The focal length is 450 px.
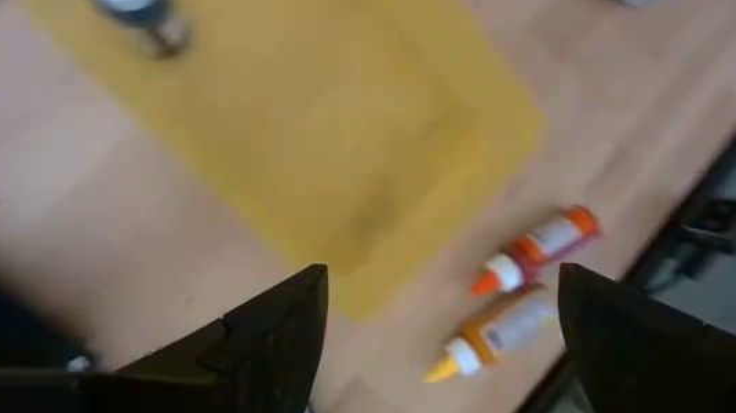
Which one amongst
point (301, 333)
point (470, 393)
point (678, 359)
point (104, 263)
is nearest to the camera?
point (678, 359)

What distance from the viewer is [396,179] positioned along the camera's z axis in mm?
340

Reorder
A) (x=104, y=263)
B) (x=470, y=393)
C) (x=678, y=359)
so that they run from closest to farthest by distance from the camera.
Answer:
1. (x=678, y=359)
2. (x=104, y=263)
3. (x=470, y=393)

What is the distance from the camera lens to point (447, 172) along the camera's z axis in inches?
13.81

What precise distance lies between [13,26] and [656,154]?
1.654 feet

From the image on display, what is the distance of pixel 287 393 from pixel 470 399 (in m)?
0.34

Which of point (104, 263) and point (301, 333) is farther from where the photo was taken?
point (104, 263)

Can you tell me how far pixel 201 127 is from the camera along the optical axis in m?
0.30

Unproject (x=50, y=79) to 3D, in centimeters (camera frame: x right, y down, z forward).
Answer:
(-19.2, -7.7, 27.6)

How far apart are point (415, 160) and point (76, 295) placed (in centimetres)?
24.6

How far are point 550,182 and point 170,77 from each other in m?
0.30

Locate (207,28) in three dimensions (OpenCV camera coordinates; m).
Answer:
(-0.105, -0.117, 0.296)

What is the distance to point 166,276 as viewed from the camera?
302 millimetres

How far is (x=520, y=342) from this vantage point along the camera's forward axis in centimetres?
34.7

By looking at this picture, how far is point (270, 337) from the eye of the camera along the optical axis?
69mm

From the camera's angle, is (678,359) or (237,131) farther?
(237,131)

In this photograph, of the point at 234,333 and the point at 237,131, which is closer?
the point at 234,333

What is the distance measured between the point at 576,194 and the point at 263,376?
14.93 inches

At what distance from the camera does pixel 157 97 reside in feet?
0.96

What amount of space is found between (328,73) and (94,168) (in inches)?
6.46

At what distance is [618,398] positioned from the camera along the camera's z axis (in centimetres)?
6.7

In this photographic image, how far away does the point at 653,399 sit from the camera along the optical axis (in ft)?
0.19

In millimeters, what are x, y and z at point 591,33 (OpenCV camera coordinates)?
(194, -150, 376)
